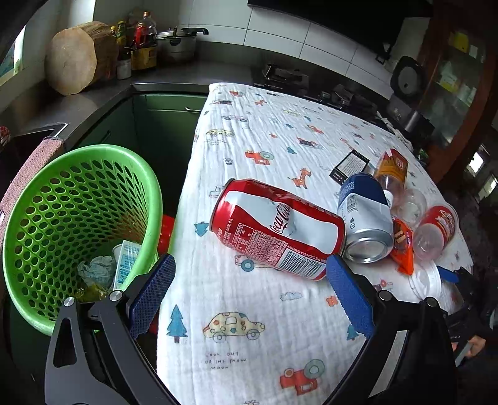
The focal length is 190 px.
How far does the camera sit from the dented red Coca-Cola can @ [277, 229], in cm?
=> 14.2 cm or so.
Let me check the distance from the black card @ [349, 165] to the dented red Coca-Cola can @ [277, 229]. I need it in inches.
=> Approximately 9.4 in.
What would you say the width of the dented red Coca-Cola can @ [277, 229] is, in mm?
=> That'd be about 63 mm.
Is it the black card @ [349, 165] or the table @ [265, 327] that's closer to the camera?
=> The table is closest.
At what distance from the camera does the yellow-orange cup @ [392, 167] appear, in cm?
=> 26.3 cm from the camera.
